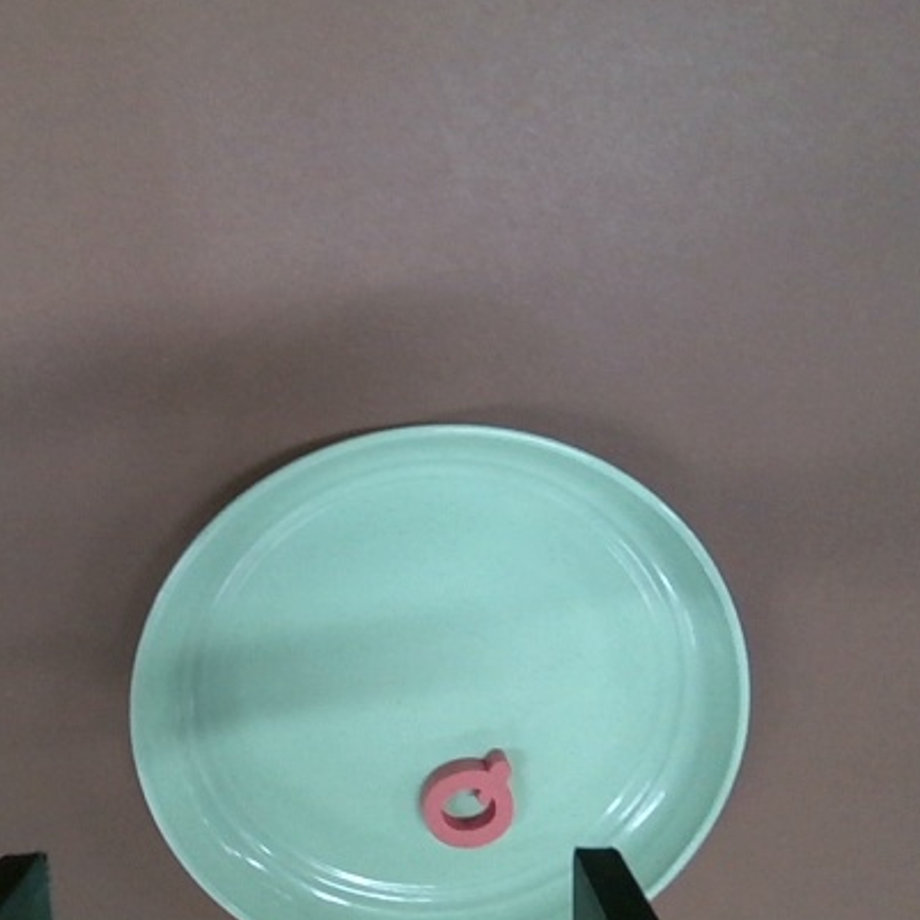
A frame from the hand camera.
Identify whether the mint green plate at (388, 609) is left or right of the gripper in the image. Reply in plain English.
From what I can see, right.
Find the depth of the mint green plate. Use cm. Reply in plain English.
About 29.3 centimeters from the camera.
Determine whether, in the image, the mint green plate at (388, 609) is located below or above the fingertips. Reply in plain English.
The mint green plate at (388, 609) appears above the fingertips in the image.
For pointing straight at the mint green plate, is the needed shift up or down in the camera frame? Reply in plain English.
Up in the wrist-cam view.
